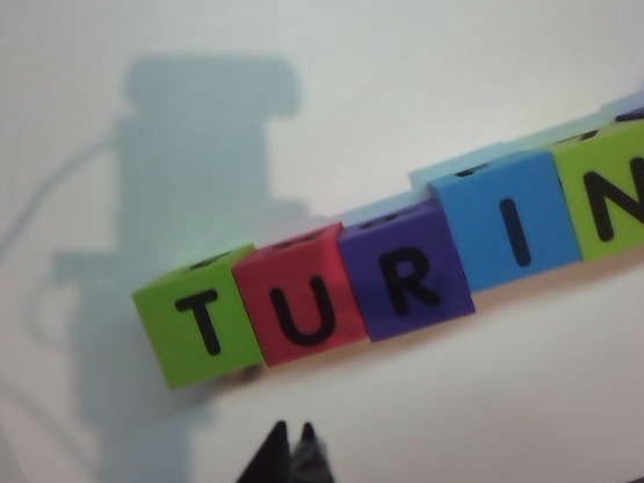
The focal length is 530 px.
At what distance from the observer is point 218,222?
29.7 centimetres

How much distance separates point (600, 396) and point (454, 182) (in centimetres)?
15.7

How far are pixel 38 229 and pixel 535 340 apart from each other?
287mm

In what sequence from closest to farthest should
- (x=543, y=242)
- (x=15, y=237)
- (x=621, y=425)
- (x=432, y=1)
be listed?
1. (x=543, y=242)
2. (x=432, y=1)
3. (x=621, y=425)
4. (x=15, y=237)

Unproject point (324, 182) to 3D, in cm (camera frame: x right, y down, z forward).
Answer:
(0.1, -3.2, 28.7)

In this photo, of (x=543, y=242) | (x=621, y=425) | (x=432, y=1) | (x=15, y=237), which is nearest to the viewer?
(x=543, y=242)

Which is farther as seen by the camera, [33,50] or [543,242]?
[33,50]

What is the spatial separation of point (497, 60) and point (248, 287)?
169mm

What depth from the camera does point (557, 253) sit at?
22.8 centimetres

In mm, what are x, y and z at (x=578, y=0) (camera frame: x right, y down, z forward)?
(128, -120, 257)

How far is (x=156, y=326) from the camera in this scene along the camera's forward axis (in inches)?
10.11

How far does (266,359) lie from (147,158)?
13.1 cm

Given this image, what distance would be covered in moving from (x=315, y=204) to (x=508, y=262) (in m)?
0.108

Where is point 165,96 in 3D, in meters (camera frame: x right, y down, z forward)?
(-0.085, -0.079, 0.289)

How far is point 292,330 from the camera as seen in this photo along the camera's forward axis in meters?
0.249

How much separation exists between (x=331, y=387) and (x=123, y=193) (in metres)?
0.161

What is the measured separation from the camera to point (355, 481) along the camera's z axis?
31.3 cm

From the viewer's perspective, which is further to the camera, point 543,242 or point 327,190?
point 327,190

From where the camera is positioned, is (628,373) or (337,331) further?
(628,373)

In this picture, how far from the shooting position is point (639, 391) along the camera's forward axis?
0.284 metres

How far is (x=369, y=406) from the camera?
0.998 feet

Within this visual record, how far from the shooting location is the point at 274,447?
0.289 feet

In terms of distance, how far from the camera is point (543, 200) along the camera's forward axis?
226mm
